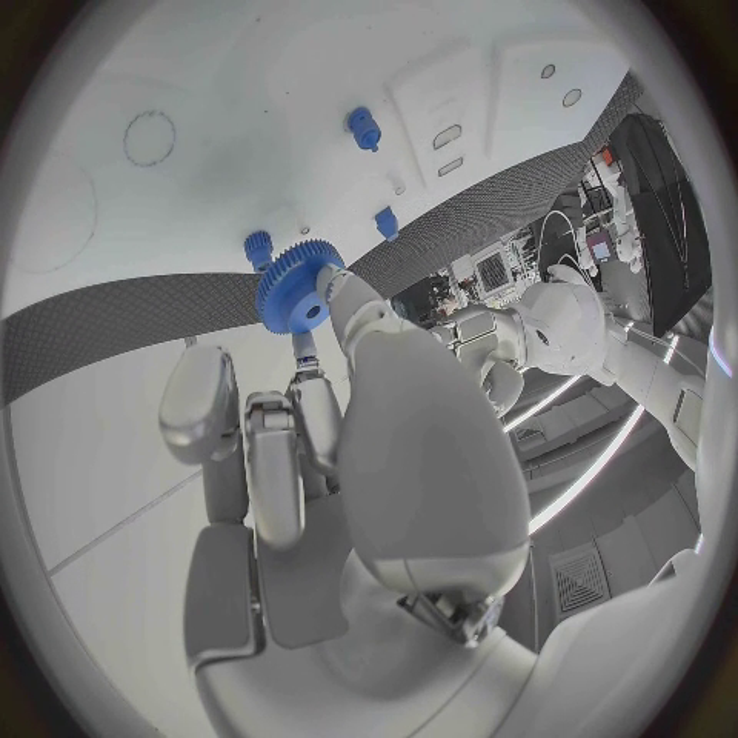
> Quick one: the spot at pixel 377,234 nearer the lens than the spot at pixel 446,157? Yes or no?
no
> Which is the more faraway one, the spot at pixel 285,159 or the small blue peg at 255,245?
the small blue peg at 255,245
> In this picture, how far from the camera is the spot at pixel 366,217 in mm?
186 millimetres
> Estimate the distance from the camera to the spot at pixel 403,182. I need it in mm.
151 millimetres
